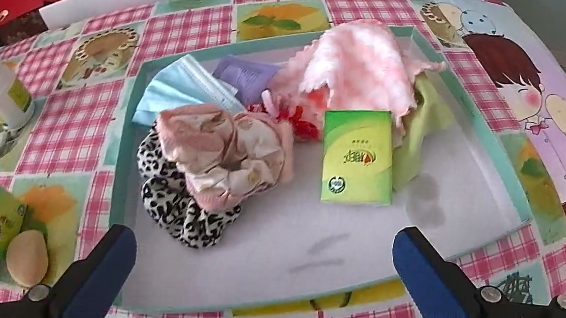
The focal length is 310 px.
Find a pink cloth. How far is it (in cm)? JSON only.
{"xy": [357, 69], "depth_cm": 23.6}
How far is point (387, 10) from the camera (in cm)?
36.5
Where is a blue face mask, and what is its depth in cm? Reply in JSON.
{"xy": [181, 89], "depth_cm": 25.3}
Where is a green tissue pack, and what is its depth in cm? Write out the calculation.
Location: (357, 157)
Edge pixels: (322, 156), (392, 158)
Size in pixels = √((392 − 322)² + (158 − 156)²) = 70 px
Real size ≈ 4.7 cm
Distance from the camera = focal length × real size ÷ size in pixels = 310 × 4.7 ÷ 70 = 20.8 cm
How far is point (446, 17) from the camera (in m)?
0.352
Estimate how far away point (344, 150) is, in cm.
20.0
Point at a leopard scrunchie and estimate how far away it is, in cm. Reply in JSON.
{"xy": [176, 200], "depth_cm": 20.1}
